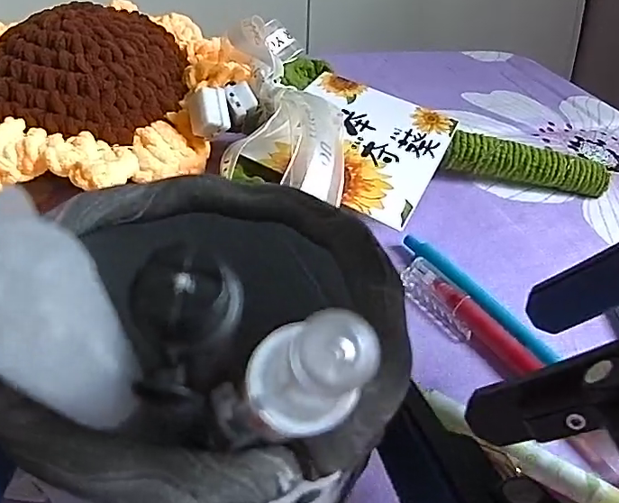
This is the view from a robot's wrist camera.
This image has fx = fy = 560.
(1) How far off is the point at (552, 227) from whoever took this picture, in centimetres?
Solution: 29.2 cm.
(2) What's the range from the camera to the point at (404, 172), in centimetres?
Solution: 27.5 cm.
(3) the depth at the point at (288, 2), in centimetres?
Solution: 64.7 cm.
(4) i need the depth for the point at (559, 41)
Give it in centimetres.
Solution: 86.3 cm.
